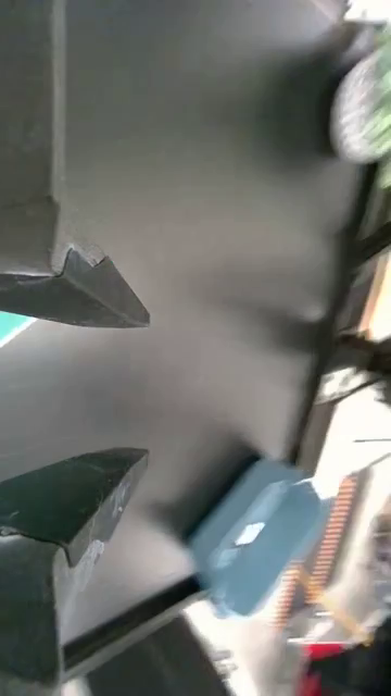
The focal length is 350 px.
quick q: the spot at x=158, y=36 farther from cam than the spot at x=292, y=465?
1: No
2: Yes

1

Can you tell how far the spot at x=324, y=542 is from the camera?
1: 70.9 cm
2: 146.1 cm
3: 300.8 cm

3

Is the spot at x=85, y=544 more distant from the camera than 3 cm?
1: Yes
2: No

1

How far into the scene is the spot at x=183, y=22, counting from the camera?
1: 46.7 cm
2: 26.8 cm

2

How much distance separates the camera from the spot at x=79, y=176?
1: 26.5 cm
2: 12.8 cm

1

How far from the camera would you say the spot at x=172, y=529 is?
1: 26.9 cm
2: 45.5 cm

2

